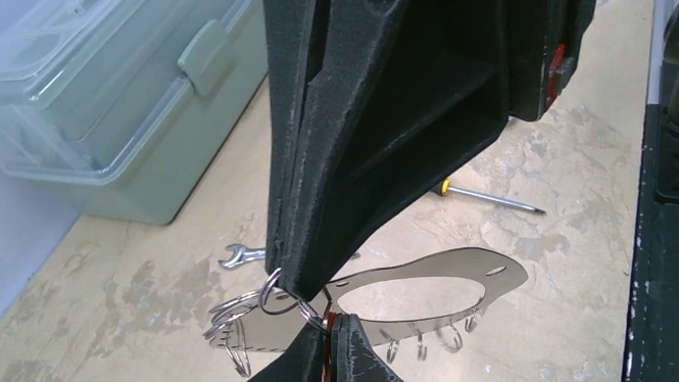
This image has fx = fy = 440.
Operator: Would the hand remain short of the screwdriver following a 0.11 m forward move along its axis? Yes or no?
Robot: Yes.
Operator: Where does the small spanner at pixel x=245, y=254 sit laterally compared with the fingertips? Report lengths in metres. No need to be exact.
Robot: Left: 0.12 m.
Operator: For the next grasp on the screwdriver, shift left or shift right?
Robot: Right.
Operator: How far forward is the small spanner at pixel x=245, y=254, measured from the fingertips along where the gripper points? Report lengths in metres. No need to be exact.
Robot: 0.25 m.
